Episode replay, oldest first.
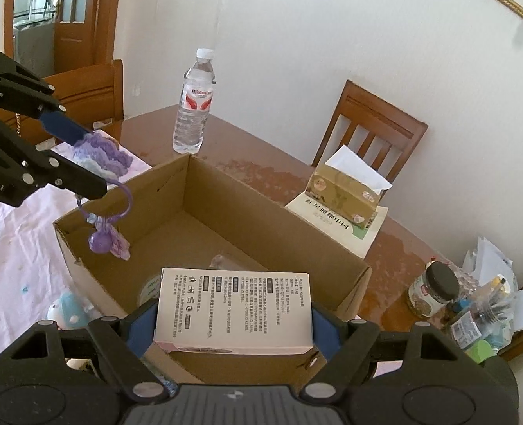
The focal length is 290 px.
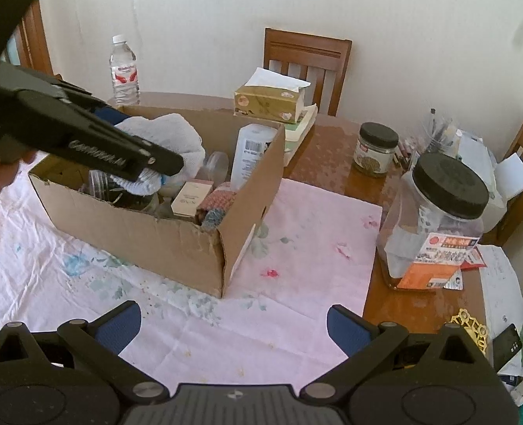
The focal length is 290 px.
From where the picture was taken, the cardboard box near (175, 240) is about 25.0 cm away.
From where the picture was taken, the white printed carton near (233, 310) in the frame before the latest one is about 12.7 cm away.
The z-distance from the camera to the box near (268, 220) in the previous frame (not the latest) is 37.0 cm.
